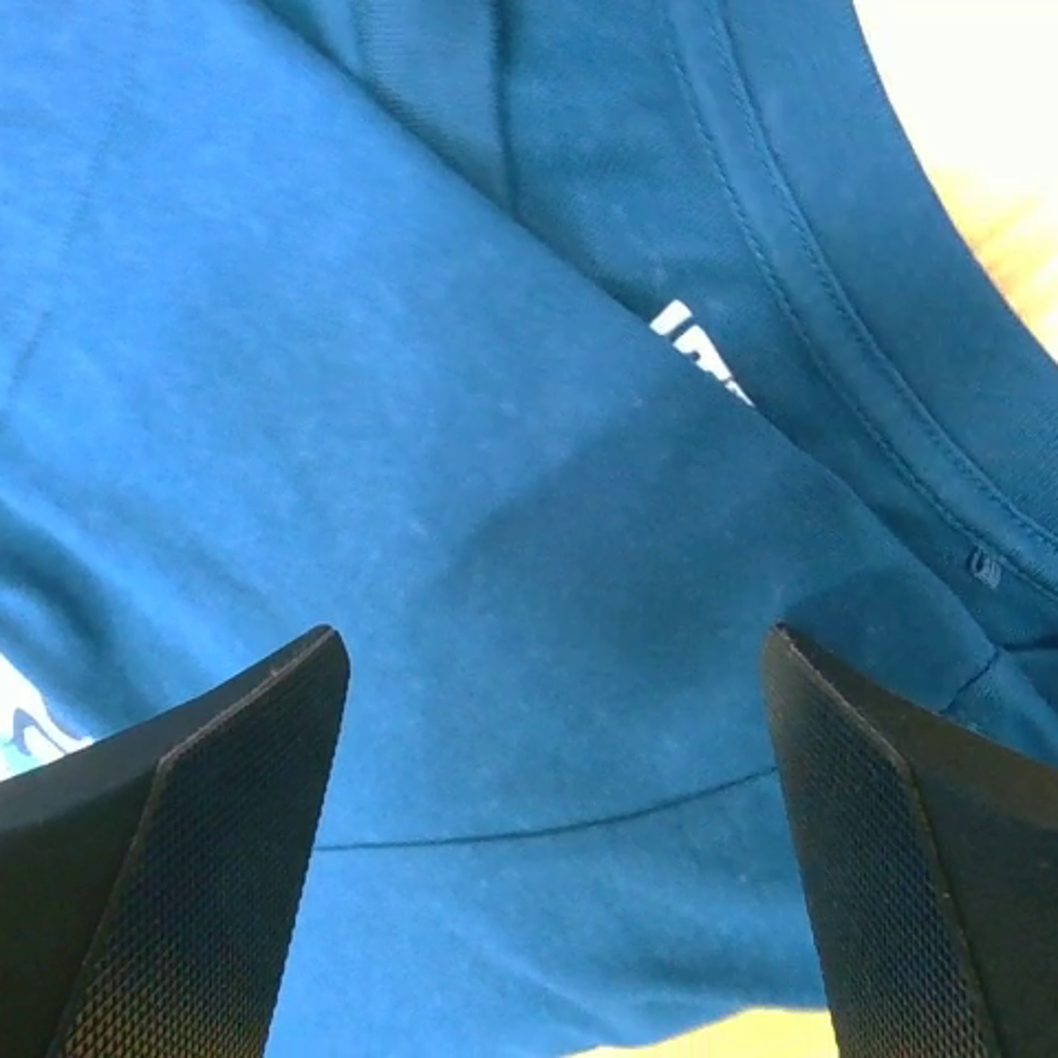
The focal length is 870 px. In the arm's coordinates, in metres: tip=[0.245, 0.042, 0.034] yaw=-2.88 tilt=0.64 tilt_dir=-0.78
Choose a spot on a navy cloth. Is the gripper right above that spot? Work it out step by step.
Navy cloth: pixel (265, 298)
Where the gripper would land: (579, 613)
Offset right in the picture: about -0.066 m
Offset up in the picture: about 0.056 m
Picture right, in the arm's axes = (cos(yaw), sin(yaw)) = (cos(-2.88), sin(-2.88)) = (-0.966, -0.259)
Picture up, in the arm's axes = (-sin(yaw), cos(yaw)) = (0.259, -0.966)
Move = offset right * picture right + offset up * picture up = -0.066 * (-0.966, -0.259) + 0.056 * (0.259, -0.966) = (0.078, -0.037) m
Goal = tip + move = (0.245, 0.042) + (0.078, -0.037) = (0.323, 0.005) m
Distance to move = sqrt(0.078^2 + (-0.037)^2) = 0.086 m
Lined up (within 0.02 m)? 0.086 >= 0.02, so no
